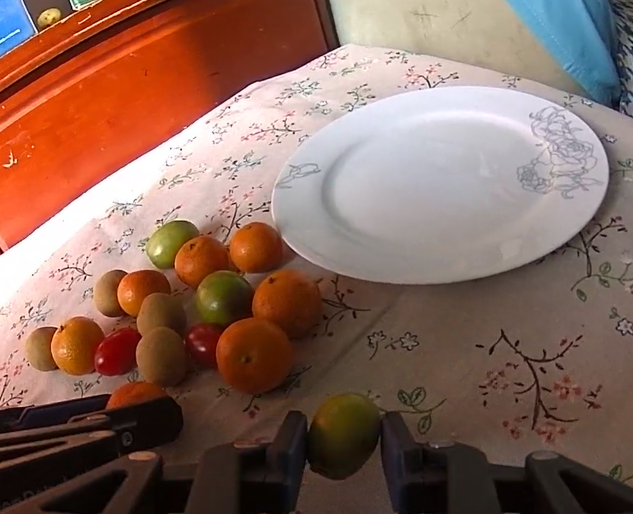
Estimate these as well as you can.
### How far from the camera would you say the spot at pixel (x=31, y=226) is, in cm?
43.3 centimetres

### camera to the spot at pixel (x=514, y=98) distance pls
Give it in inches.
12.1 inches

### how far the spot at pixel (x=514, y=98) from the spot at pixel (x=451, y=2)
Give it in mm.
129 millimetres

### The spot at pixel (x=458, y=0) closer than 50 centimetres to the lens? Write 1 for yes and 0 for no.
1

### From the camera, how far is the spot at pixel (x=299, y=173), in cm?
31.3 centimetres

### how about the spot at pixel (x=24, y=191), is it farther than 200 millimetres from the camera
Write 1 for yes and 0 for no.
1

